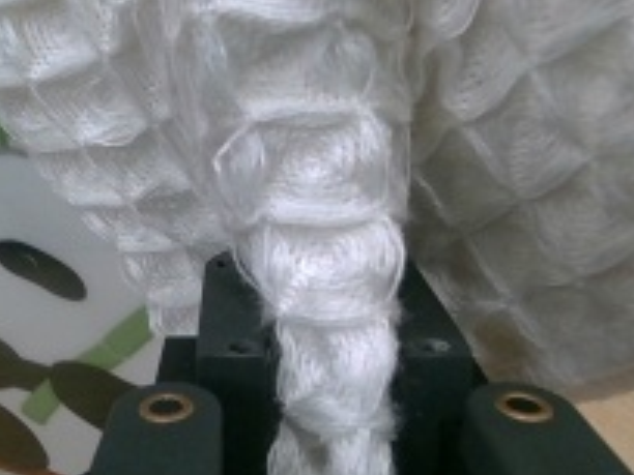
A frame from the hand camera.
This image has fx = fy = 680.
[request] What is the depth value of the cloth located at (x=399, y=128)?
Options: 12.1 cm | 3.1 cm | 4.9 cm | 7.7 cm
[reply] 7.7 cm
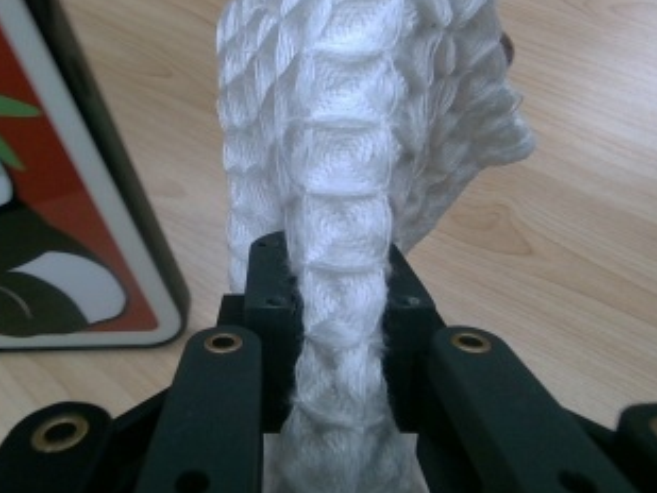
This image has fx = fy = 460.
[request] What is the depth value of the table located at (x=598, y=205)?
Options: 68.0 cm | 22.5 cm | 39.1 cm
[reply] 22.5 cm
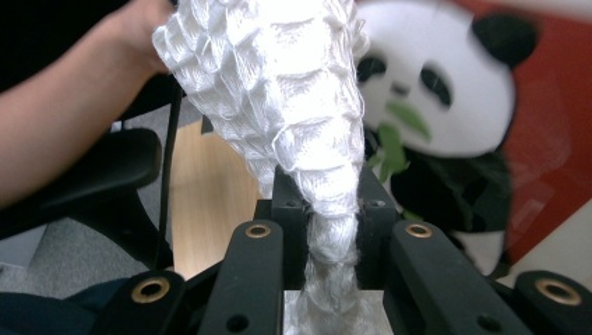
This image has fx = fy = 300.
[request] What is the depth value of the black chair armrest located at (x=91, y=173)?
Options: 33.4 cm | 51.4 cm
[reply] 33.4 cm
